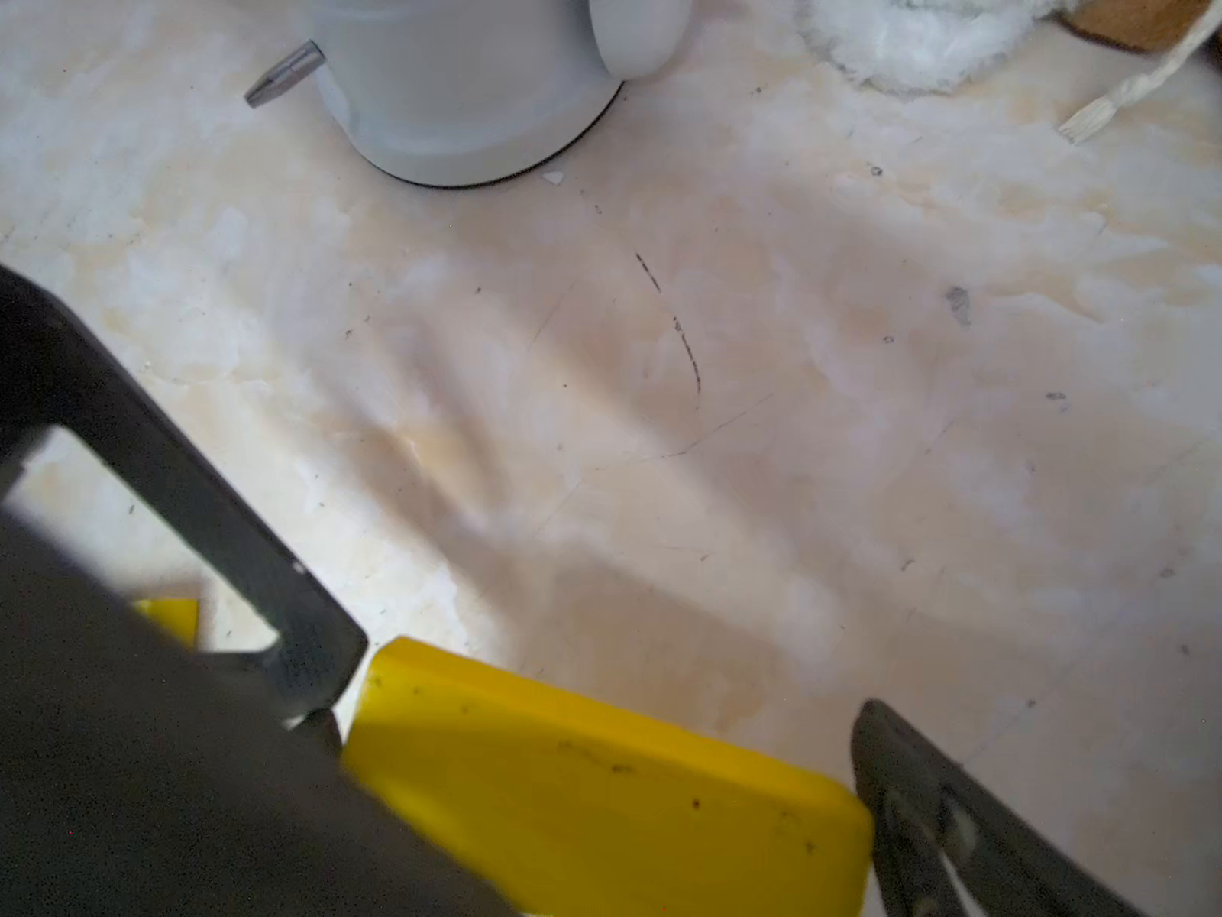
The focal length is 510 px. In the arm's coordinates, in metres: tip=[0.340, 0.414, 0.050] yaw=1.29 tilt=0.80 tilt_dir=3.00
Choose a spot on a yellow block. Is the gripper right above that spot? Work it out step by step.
Yellow block: at (608, 813)
Going straight down, the gripper lands at: (583, 747)
Offset right in the image ~ 0.006 m
Offset up in the image ~ -0.009 m
Image right, in the arm's axes = (cos(yaw), sin(yaw)) = (cos(1.29), sin(1.29)) = (0.277, 0.961)
Image up, in the arm's axes = (-sin(yaw), cos(yaw)) = (-0.961, 0.277)
Move = offset right * image right + offset up * image up = 0.006 * (0.277, 0.961) + (-0.009) * (-0.961, 0.277) = (0.010, 0.003) m
New position = tip + move = (0.340, 0.414) + (0.010, 0.003) = (0.350, 0.417) m
Length of the move = sqrt(0.010**2 + 0.003**2) = 0.010 m
Lined up (within 0.02 m)? 0.010 < 0.02, so yes
